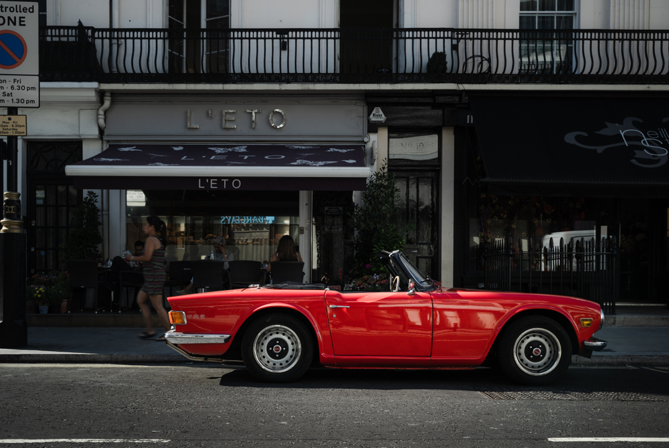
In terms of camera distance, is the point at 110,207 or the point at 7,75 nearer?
the point at 7,75

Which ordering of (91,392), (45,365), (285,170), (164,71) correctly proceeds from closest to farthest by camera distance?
(91,392) < (45,365) < (285,170) < (164,71)

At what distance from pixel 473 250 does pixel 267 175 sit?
4820 mm

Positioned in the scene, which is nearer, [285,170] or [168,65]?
[285,170]

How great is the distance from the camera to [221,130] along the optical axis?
12352mm

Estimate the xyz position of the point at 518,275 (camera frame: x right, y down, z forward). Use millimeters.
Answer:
(3825, 1073, 12086)

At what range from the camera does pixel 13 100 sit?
8.05m

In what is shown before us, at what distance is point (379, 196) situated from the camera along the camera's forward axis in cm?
1140

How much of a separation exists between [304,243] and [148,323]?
455 cm

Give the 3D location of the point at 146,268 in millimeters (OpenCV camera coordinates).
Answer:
(-2741, 652, 8445)

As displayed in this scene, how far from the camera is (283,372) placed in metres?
5.88

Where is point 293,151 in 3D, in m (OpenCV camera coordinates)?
(-0.84, -1.49, 11.88)

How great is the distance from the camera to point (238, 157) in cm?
1130

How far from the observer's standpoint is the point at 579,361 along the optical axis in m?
7.39

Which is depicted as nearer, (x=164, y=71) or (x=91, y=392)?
(x=91, y=392)

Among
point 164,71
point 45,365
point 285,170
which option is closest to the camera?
point 45,365

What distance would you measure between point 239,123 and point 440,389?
820 centimetres

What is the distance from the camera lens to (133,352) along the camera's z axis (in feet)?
24.6

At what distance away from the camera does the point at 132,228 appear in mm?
12562

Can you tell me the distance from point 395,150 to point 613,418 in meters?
8.48

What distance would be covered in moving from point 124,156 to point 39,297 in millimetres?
3061

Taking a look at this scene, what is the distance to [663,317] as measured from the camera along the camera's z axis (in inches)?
404

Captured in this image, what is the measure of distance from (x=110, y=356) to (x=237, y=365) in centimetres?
214
